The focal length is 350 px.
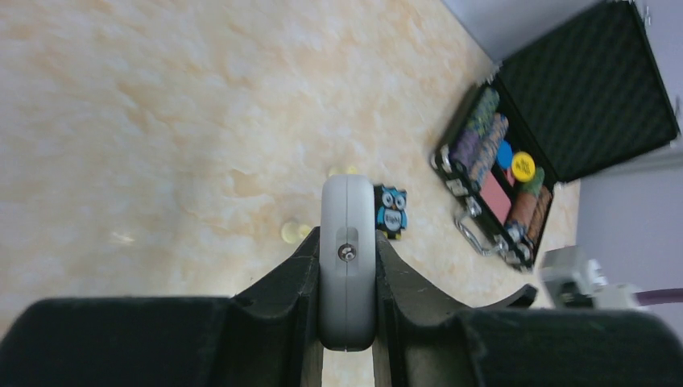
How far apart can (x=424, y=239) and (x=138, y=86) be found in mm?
401

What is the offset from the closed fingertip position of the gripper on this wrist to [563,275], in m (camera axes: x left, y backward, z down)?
(-0.140, -0.074, 0.033)

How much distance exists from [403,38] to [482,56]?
0.221 meters

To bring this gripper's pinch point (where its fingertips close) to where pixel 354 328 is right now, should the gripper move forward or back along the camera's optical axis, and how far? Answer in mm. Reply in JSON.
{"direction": "back", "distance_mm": 50}

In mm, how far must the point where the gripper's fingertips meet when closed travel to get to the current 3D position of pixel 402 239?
352

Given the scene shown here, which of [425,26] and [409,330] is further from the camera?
[425,26]

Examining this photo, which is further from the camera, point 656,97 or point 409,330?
point 656,97

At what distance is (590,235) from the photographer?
34.28 inches

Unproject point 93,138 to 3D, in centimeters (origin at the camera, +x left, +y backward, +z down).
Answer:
(21.4, -29.0, -4.7)

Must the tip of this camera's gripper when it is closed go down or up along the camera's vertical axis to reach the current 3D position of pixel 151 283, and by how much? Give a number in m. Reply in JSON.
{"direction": "down", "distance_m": 0.060}

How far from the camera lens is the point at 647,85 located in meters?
0.561

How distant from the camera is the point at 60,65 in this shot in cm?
28.3

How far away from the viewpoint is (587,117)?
0.622 m

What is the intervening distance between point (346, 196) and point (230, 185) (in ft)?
0.895

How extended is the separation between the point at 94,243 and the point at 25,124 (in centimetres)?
10.5

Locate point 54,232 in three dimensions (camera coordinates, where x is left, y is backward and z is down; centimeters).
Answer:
(22.9, -26.9, 3.1)

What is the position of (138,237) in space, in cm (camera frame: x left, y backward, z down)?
(18.2, -30.3, 3.8)

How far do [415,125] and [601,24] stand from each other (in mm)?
319

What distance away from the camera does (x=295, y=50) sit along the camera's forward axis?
1.375ft

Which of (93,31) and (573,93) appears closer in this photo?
(93,31)

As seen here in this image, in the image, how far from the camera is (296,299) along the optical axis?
79 millimetres

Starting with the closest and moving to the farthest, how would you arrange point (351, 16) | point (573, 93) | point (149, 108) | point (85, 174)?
point (85, 174), point (149, 108), point (351, 16), point (573, 93)

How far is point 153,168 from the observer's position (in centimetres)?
31.5

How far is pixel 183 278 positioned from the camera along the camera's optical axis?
0.320 m

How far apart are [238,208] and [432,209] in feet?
0.984

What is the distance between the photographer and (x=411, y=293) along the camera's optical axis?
8.5cm

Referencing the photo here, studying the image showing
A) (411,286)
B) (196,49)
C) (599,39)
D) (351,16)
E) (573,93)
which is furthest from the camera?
(573,93)
